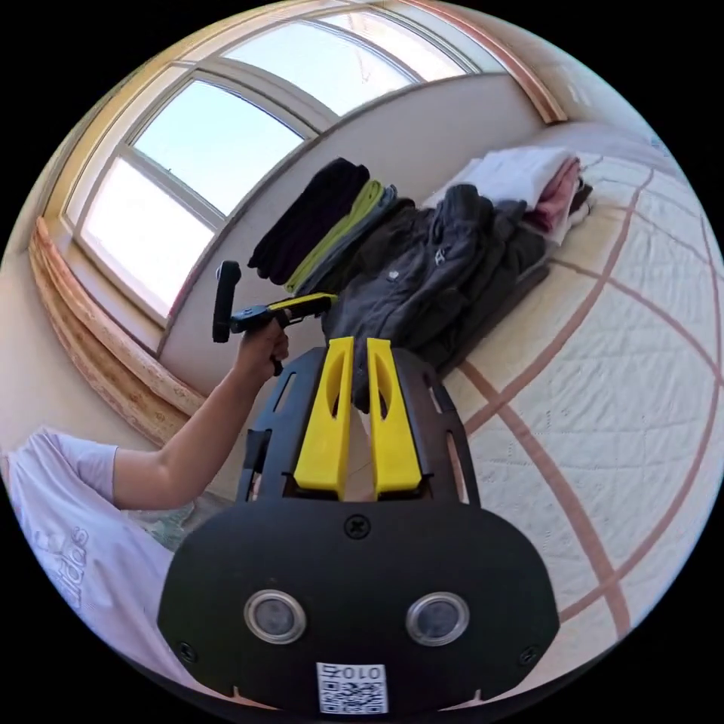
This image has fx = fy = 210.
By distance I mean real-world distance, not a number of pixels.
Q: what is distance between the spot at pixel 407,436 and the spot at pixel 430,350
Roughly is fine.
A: Straight-line distance, the spot at pixel 407,436 to the spot at pixel 430,350: 0.18 metres.
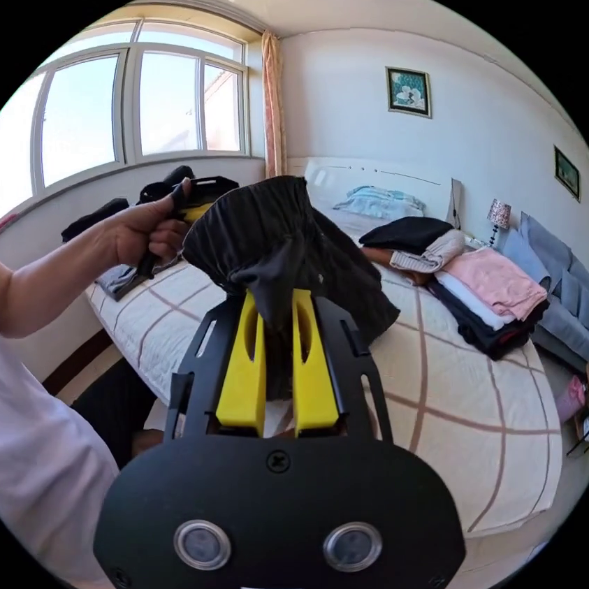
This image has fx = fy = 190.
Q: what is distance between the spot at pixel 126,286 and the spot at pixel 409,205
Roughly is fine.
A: Straight-line distance, the spot at pixel 126,286 to the spot at pixel 409,205: 2.02 metres.
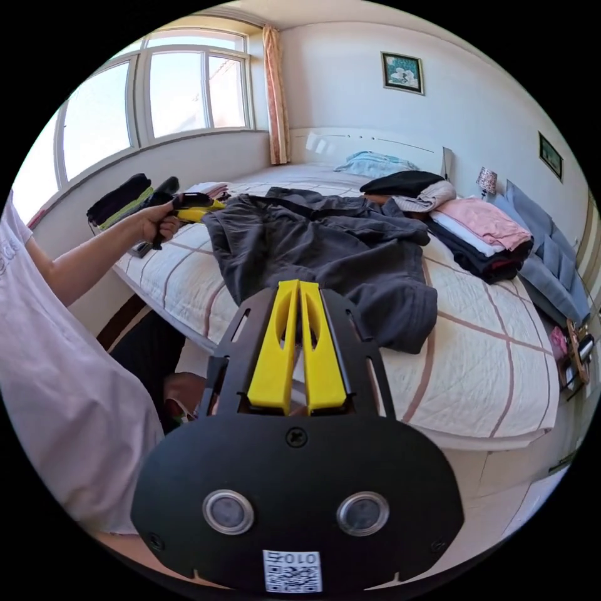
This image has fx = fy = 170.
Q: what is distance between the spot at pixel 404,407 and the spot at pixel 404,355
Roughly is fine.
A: Straight-line distance, the spot at pixel 404,407 to the spot at pixel 404,355: 0.07 metres.
